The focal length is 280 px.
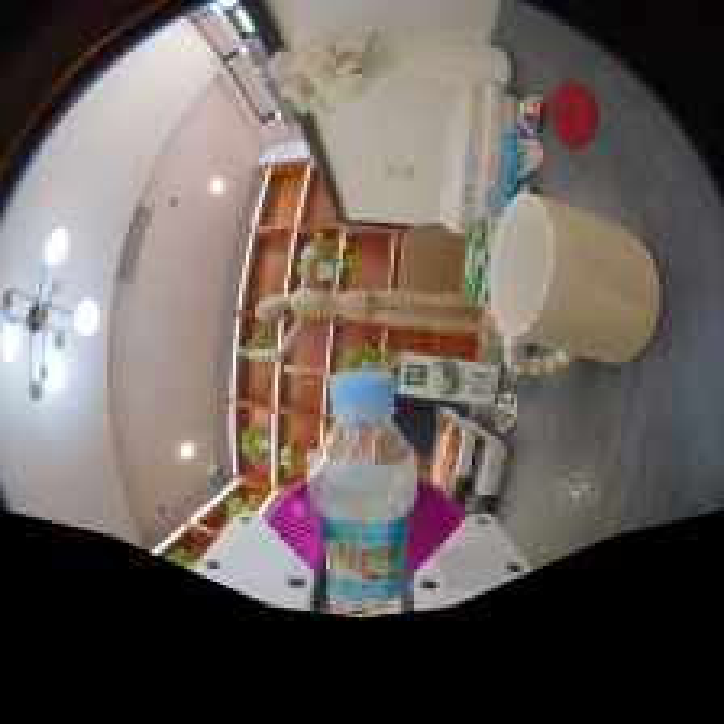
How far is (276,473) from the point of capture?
98.10 inches

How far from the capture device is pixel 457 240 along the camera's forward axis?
90.3cm

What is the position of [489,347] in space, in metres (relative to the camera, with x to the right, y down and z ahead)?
(0.181, -0.019, 0.378)

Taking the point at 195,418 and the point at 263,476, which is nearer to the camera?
the point at 195,418

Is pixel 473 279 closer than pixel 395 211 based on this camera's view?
Yes

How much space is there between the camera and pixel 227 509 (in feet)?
7.351

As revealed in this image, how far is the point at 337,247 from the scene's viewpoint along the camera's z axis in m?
2.210

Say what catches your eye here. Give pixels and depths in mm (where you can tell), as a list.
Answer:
- clear plastic water bottle [366,492]
- red-lidded jar [573,111]
- cream-white mug [576,276]: 88 mm
- grey countertop [599,437]

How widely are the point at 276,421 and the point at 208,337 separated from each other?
0.956 m

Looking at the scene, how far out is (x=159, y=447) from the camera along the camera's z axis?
5.381 ft

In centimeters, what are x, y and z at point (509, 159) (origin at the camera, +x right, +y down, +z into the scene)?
(17.8, -24.5, 24.1)

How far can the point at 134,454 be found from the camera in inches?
53.38

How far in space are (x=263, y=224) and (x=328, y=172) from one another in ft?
6.367

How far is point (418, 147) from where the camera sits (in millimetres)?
614

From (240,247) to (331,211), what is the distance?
92.9cm

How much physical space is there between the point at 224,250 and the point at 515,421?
8.495ft

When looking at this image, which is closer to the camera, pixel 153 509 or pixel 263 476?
pixel 153 509

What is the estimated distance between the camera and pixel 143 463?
56.96 inches
